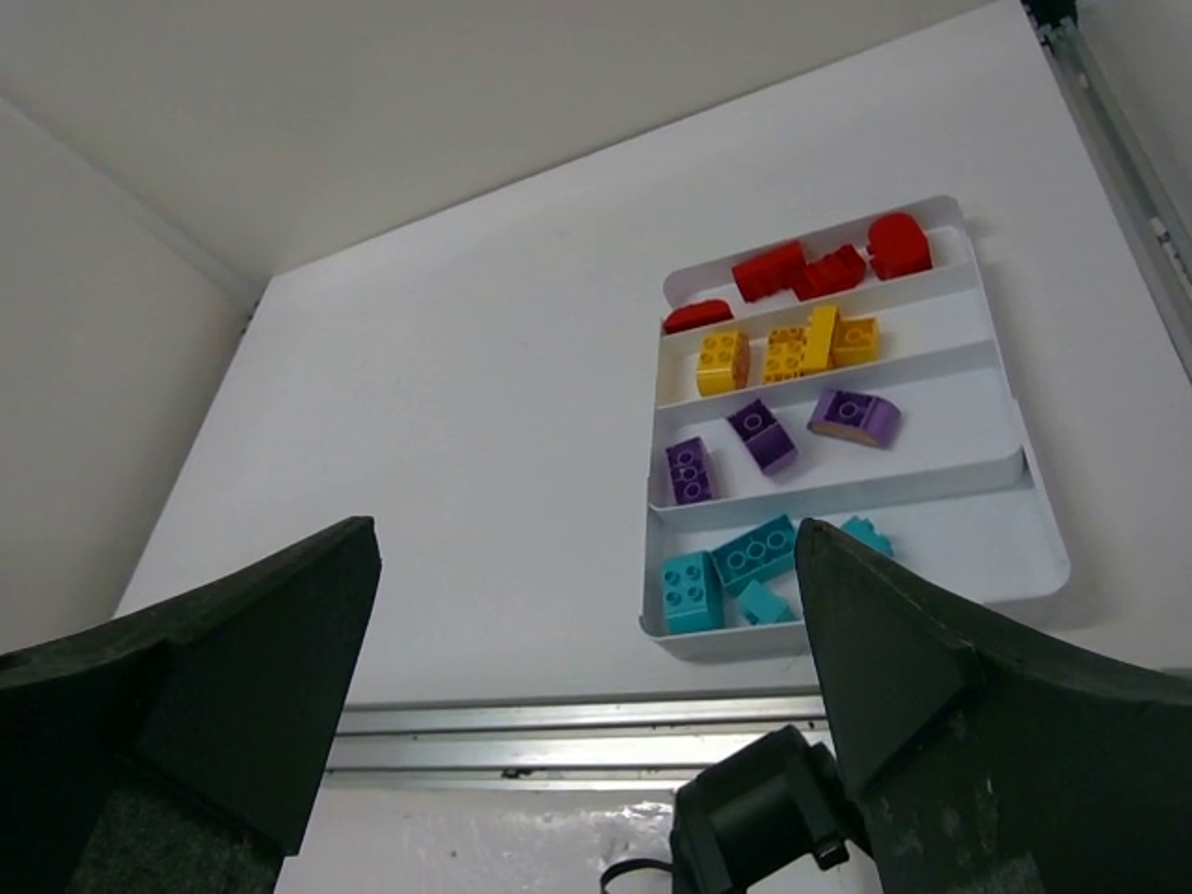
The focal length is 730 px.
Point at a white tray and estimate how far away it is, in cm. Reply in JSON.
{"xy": [958, 498], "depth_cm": 49.8}
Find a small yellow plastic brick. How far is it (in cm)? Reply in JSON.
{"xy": [816, 354], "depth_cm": 57.6}
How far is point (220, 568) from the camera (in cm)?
83.7
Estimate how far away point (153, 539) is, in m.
0.934
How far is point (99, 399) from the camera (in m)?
0.977
